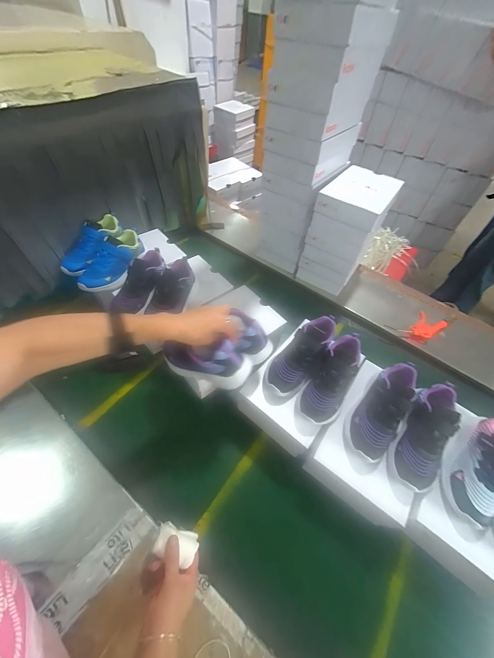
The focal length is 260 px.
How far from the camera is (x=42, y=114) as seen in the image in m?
0.565

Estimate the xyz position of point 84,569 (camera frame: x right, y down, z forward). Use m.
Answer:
(-0.284, 0.419, 0.453)

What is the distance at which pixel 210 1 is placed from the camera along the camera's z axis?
1.535 m

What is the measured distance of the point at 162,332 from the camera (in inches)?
16.44

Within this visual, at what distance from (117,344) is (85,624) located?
17.92 inches

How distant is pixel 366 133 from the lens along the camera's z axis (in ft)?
4.890

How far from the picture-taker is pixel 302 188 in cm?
74.6

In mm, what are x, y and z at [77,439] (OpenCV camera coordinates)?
(-384, 251, 587)

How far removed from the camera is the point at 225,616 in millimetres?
431

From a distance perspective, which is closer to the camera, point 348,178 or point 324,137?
point 324,137

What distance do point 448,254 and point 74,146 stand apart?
8.468 feet

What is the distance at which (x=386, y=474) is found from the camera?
1.690ft

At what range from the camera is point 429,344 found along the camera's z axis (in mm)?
839

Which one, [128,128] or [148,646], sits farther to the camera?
[128,128]

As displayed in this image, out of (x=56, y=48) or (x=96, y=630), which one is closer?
(x=96, y=630)

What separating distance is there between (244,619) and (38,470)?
0.475 m

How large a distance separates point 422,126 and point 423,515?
5.779 ft

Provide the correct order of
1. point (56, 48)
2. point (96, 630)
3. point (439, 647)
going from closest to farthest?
1. point (96, 630)
2. point (439, 647)
3. point (56, 48)

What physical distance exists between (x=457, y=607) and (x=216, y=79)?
2.715 meters

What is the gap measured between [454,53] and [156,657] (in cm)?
202.1

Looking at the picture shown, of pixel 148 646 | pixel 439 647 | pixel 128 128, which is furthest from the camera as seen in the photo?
pixel 128 128

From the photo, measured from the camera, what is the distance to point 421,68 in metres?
1.193

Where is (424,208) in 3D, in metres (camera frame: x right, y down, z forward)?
(1.107, -0.752, 1.624)
